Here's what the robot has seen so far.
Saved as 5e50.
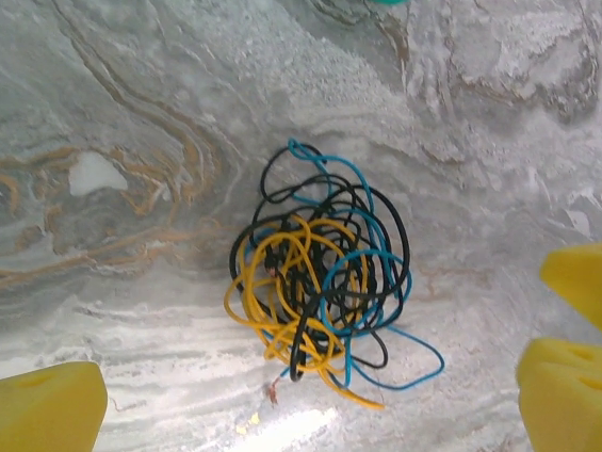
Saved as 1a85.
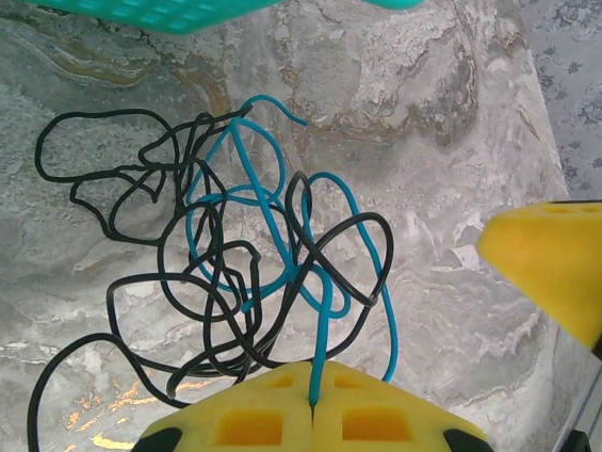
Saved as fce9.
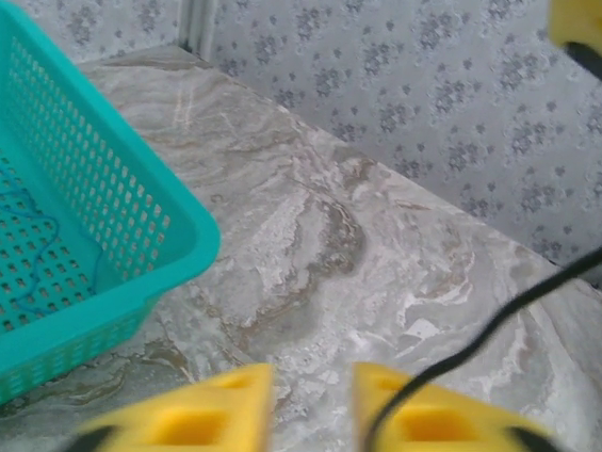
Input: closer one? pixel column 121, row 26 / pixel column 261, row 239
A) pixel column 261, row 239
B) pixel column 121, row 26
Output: A
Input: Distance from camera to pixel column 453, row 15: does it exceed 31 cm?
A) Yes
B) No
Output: A
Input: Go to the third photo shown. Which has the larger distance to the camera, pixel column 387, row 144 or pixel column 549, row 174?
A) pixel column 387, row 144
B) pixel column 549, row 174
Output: A
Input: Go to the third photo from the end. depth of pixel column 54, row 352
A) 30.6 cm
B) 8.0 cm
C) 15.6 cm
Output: C
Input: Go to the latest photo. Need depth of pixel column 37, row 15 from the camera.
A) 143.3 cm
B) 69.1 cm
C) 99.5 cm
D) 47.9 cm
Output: D
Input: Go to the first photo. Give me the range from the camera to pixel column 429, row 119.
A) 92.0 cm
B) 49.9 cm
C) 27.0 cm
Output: C
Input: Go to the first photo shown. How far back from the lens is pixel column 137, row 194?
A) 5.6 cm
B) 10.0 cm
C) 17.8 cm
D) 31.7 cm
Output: C
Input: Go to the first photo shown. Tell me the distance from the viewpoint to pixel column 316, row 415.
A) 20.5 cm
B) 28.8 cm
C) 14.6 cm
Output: A
